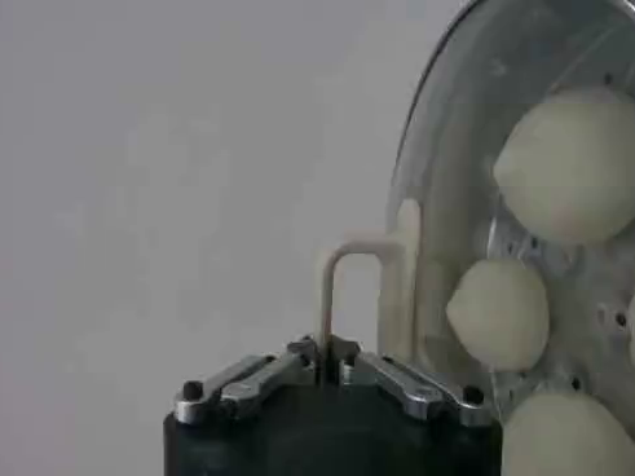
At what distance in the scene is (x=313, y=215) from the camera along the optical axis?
503mm

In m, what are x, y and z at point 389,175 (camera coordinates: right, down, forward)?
(0.085, -0.074, 0.505)

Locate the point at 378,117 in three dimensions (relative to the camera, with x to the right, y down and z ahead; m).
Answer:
(0.070, -0.140, 0.495)

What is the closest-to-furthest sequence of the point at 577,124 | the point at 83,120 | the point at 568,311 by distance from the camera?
the point at 577,124, the point at 568,311, the point at 83,120

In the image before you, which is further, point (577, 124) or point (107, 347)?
point (107, 347)

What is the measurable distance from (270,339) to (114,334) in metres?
0.187

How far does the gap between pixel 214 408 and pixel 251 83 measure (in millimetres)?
423

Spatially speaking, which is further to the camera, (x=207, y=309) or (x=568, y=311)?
(x=207, y=309)

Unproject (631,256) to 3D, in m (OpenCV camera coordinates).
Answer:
(0.148, 0.009, 0.206)

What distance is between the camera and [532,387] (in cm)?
27.9

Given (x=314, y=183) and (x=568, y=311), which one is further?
(x=314, y=183)

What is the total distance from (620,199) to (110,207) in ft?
1.546

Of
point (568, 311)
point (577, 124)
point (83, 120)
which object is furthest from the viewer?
point (83, 120)

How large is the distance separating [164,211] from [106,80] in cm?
15.7

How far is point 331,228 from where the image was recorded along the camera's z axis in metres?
0.507

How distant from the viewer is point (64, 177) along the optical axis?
47.3cm

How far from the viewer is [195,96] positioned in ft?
1.556

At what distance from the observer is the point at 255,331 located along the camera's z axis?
20.26 inches

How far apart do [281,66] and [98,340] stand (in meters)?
0.386

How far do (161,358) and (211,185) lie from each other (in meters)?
0.218

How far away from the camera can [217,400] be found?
124 mm

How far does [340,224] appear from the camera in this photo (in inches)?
19.98

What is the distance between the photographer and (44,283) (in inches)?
19.15
